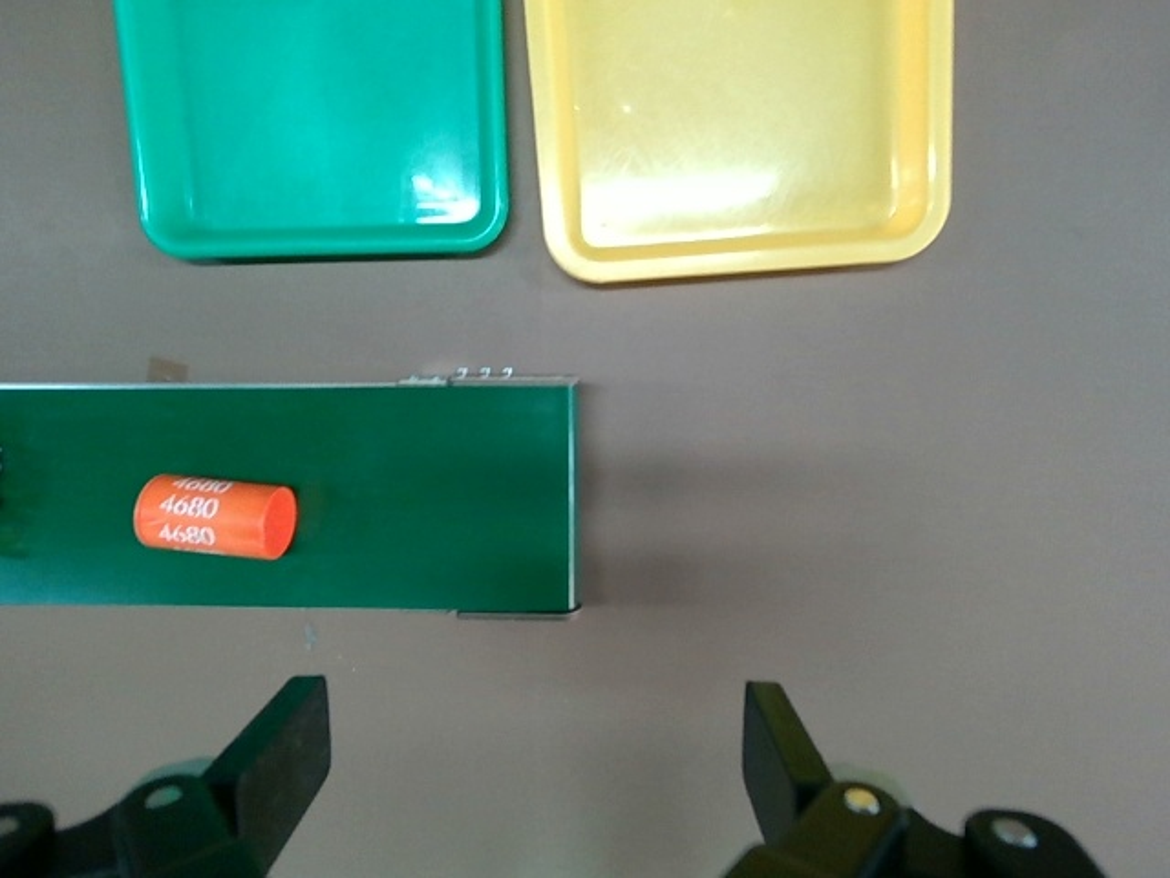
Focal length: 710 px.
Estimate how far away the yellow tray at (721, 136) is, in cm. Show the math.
True size ≈ 26.4 cm
Edge pixels: (538, 141), (949, 141)
Size in pixels = 949 - 538 = 411 px
Depth = focal length · true size / size in pixels = 710 · 26.4 / 411 = 45.6 cm
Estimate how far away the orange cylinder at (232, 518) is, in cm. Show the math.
True size ≈ 9.6 cm
Edge pixels: (134, 508), (294, 525)
Size in pixels = √((294 - 134)² + (525 - 508)²) = 161 px
Depth = focal length · true size / size in pixels = 710 · 9.6 / 161 = 42.3 cm
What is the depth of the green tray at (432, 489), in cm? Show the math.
True size ≈ 14.7 cm
Edge pixels: (287, 386), (287, 606)
Size in pixels = 606 - 386 = 220 px
Depth = focal length · true size / size in pixels = 710 · 14.7 / 220 = 47.4 cm
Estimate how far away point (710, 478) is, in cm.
51.5
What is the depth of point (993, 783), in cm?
54.5
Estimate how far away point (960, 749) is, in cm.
54.2
